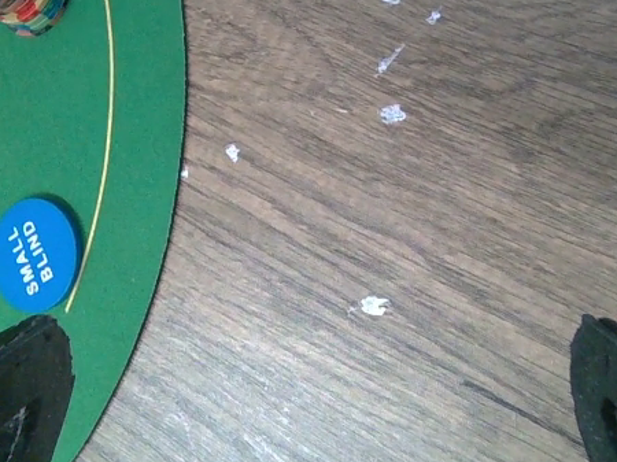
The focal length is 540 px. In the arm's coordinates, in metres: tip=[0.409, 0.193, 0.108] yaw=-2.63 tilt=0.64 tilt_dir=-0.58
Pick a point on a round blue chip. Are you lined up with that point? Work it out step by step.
Round blue chip: at (36, 251)
Where the gripper would land if lowered straight down: (408, 289)
Error right in the picture ≈ -0.159 m
Error up in the picture ≈ 0.009 m
Picture right, in the arm's axes = (cos(yaw), sin(yaw)) = (cos(-2.63), sin(-2.63)) = (-0.872, -0.490)
Picture up, in the arm's axes = (-sin(yaw), cos(yaw)) = (0.490, -0.872)
Move = error right × picture right + error up × picture up = -0.159 × (-0.872, -0.490) + 0.009 × (0.490, -0.872) = (0.143, 0.070) m
Goal = tip + move = (0.409, 0.193) + (0.143, 0.070) = (0.552, 0.263) m
Distance to move = √(0.143² + 0.070²) = 0.159 m
Lined up (within 0.02 m)? 0.159 ≥ 0.02, so no
